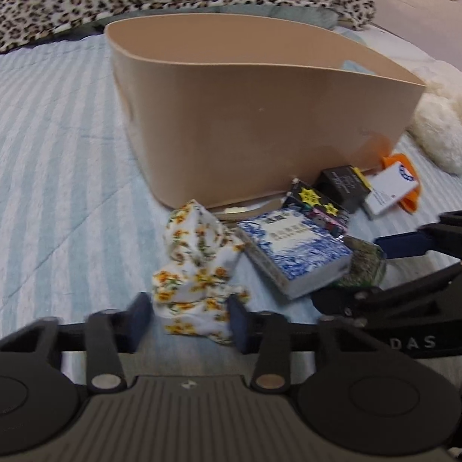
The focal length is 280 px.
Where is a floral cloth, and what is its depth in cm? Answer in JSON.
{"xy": [191, 290], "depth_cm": 13.8}
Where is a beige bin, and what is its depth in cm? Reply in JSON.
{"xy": [235, 105], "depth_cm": 13.0}
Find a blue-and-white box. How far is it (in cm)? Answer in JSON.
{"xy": [299, 254], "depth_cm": 14.5}
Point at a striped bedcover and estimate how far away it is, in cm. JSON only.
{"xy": [23, 210], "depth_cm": 19.0}
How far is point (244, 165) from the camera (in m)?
0.170
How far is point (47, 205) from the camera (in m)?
0.195
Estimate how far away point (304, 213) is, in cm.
18.3
